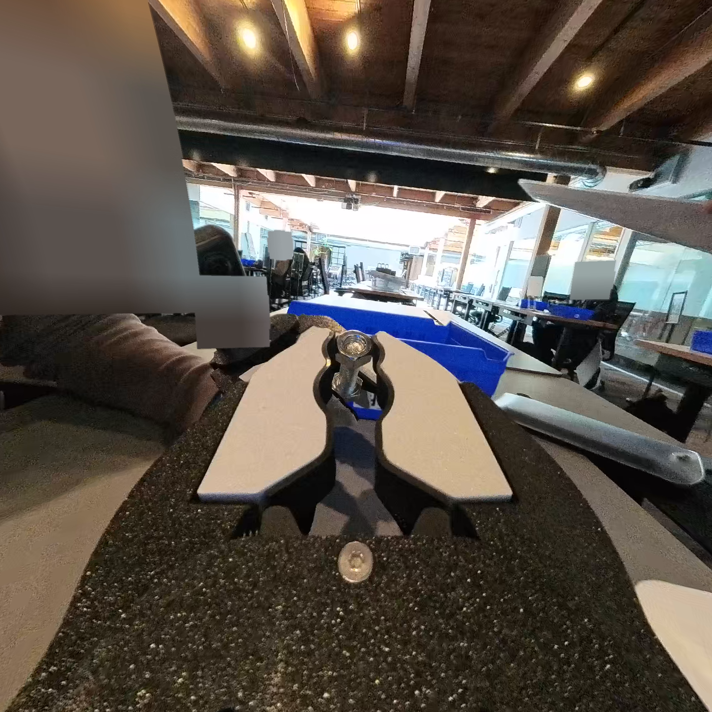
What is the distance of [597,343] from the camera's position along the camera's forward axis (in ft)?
9.32

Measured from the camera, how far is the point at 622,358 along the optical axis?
4.64 m

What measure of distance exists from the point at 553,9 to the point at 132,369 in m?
4.48

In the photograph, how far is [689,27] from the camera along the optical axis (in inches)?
106.58

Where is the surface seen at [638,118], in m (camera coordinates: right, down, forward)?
(3.835, -3.220, 4.056)

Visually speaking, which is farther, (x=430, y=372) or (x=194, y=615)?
(x=430, y=372)

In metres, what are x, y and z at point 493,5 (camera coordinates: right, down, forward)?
(1.278, -3.255, 2.770)

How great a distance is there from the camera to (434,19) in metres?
3.00

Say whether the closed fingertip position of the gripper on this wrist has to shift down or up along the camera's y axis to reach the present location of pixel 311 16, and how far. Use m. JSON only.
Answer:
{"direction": "up", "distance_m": 3.611}

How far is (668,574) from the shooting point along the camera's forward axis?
0.20 metres

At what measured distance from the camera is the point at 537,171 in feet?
15.57

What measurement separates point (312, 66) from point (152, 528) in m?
4.89

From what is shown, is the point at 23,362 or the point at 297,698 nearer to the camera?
the point at 297,698

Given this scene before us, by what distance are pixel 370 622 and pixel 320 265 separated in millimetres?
3453

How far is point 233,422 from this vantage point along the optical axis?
7.9 centimetres

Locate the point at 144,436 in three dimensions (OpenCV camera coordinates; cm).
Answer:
(-18.9, 7.2, 26.6)

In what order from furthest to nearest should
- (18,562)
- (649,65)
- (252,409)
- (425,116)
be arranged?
(425,116)
(649,65)
(18,562)
(252,409)

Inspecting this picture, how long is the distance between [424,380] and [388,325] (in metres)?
0.43

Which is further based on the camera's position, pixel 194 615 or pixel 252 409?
pixel 252 409

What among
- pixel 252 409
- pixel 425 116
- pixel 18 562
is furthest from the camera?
pixel 425 116

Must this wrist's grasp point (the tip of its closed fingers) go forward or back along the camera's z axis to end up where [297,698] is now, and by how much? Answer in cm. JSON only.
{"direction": "back", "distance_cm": 10.7}

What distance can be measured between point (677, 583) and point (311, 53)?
192.05 inches

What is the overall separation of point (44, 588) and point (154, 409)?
0.529 feet

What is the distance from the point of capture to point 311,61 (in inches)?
137.20

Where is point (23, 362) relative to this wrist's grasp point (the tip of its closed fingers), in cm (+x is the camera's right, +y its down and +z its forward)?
(-31.7, 1.6, 14.2)

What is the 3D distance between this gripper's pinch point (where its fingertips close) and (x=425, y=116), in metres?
5.49

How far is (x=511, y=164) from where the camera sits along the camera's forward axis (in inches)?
169.77
